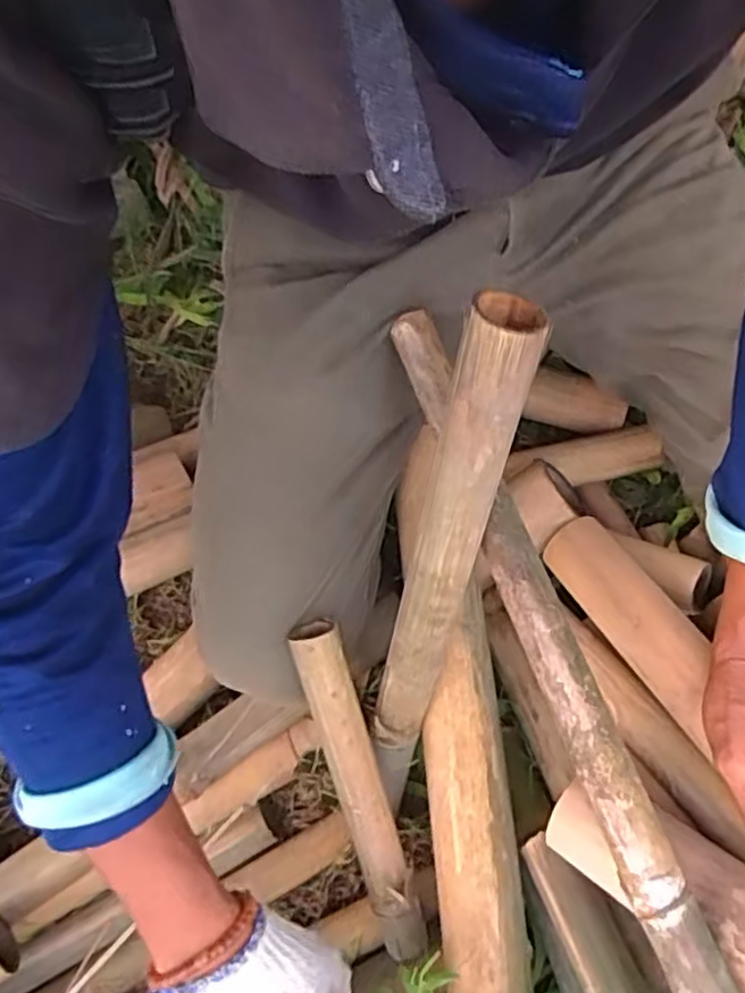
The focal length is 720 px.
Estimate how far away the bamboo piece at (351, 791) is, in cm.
55.5
